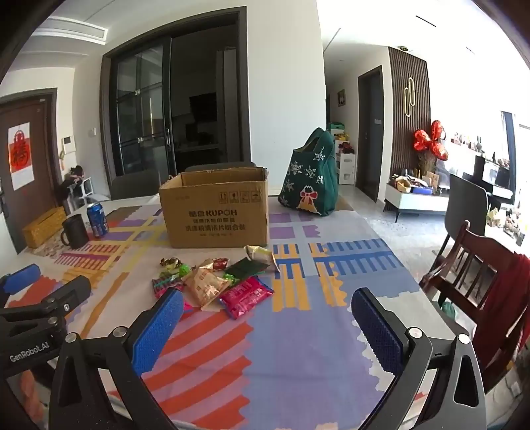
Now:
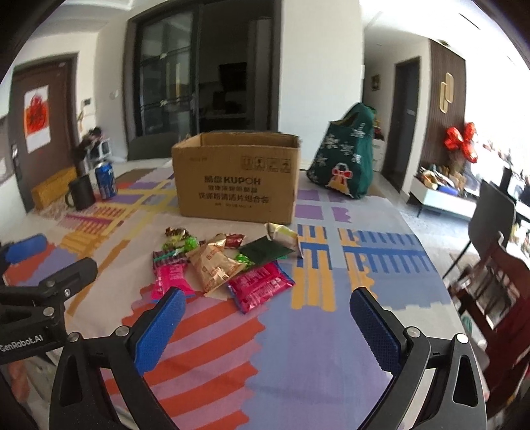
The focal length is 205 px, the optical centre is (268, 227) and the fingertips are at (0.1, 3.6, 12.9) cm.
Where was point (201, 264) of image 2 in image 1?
[195, 284]
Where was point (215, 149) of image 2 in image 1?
[196, 188]
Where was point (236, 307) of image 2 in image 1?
[228, 316]
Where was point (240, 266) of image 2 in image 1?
[227, 283]
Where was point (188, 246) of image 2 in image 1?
[182, 272]
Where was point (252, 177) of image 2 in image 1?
[229, 209]
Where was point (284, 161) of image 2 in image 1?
[254, 192]
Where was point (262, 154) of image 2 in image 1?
[235, 189]
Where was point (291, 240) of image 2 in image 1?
[266, 257]
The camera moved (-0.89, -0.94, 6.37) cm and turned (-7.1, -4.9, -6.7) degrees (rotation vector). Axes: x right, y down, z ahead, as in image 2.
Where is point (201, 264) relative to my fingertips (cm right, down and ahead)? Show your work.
In image 1: (195, 284)
Lens distortion: too large to triangulate
Depth: about 26.0 cm
Right of the camera: about -8.9 cm
Down from the camera: about 4.9 cm
Offset = (right, down, depth) - fingertips = (-8.9, 4.9, 26.0) - (0.1, 3.6, 12.9) = (-9.0, 1.3, 13.1) cm
Would the fingertips close on that exact spot? no
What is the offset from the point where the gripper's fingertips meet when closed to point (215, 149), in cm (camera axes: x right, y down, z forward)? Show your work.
In image 1: (196, 188)
Lens distortion: small
Corrected for the turn = (196, 188) rotated by (7.1, 4.9, 6.7) degrees = (220, 155)
Parallax in y = 155 - 149 = 6 px, too small to triangulate
Depth: about 31.7 cm
Right of the camera: about -8.8 cm
Down from the camera: about -13.1 cm
Offset = (right, down, depth) - fingertips = (-8.8, -13.1, 31.7) - (0.1, 3.6, 12.9) = (-8.9, -16.7, 18.8) cm
Would the fingertips close on that exact spot? no
